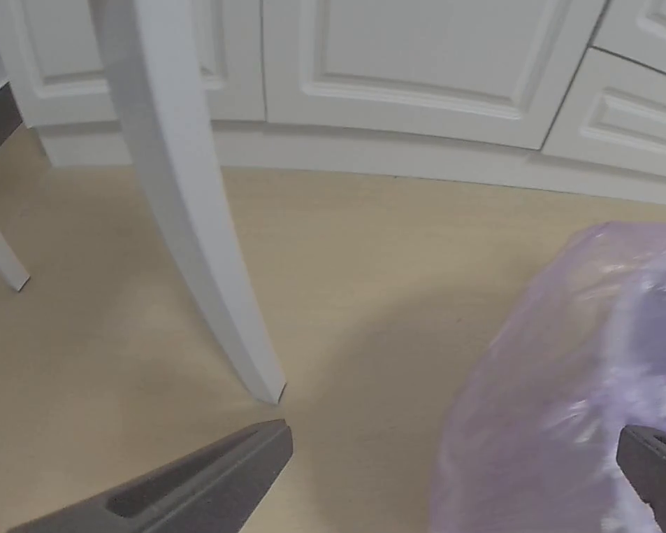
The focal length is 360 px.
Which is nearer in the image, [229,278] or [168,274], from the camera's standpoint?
[229,278]

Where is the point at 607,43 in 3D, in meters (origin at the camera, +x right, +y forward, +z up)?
(0.331, 0.324, 0.295)

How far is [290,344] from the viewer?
1.252ft

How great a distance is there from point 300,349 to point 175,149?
27.5cm

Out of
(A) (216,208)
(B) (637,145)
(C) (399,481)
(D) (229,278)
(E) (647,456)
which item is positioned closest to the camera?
(E) (647,456)

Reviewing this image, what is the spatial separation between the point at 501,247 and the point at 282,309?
0.301 m

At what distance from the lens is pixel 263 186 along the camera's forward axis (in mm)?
539

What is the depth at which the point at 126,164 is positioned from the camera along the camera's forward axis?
22.37 inches

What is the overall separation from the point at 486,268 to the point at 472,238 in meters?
0.056

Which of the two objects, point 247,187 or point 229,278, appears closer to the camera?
point 229,278

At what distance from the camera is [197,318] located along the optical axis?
40.1cm

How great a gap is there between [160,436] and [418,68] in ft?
1.587

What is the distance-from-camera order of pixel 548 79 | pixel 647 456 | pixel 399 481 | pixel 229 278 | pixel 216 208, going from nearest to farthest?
pixel 647 456, pixel 216 208, pixel 229 278, pixel 399 481, pixel 548 79

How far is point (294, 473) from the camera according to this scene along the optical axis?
0.989ft

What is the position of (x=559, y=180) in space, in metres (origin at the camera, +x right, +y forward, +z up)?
(0.378, 0.525, 0.151)

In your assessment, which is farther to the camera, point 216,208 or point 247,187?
point 247,187

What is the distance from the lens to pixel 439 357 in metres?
0.365

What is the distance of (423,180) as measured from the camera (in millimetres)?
552

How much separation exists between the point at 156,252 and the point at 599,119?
643mm

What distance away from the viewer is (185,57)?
0.379 feet

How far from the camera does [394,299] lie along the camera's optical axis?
1.361 feet

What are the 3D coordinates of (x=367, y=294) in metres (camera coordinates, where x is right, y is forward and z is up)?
(0.039, 0.420, -0.032)

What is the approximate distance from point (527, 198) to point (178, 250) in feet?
1.770
